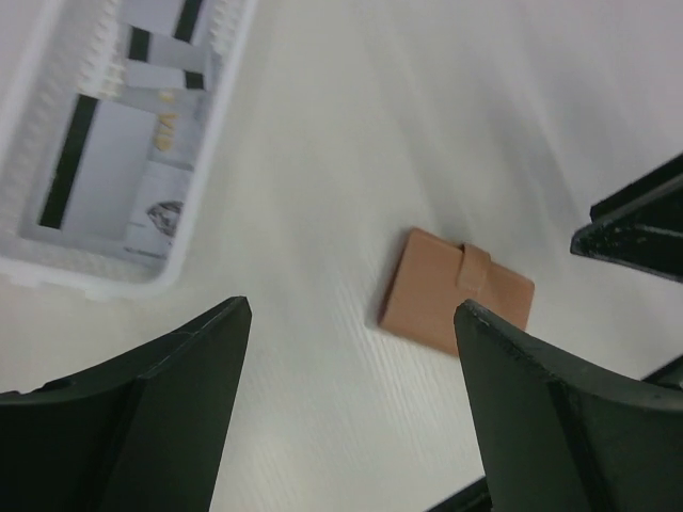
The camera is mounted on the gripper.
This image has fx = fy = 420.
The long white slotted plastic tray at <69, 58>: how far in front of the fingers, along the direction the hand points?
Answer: ~16.9 centimetres
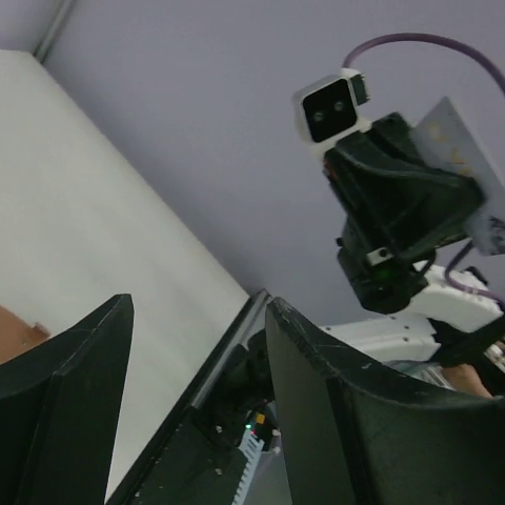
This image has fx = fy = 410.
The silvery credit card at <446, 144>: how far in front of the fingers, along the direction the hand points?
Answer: ~11.1 centimetres
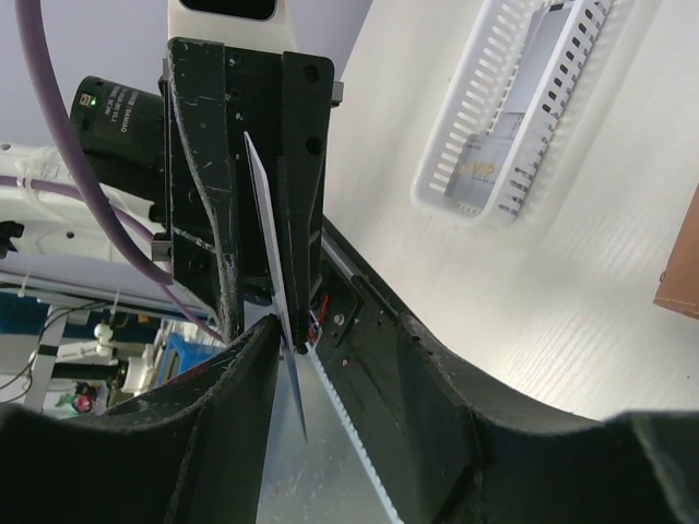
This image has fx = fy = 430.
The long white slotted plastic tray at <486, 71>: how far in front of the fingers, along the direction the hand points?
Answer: ~29.3 centimetres
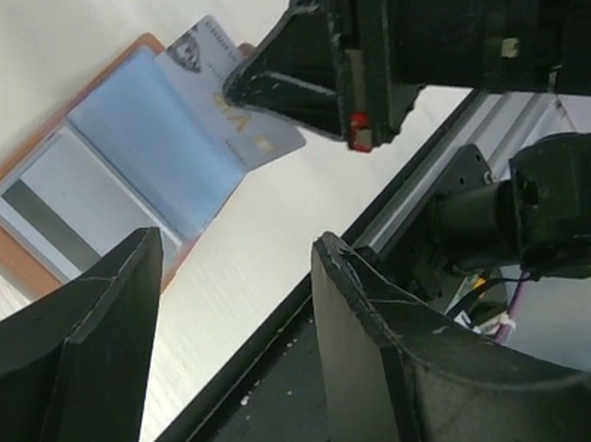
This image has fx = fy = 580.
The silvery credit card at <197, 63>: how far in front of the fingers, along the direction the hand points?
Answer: ~16.7 centimetres
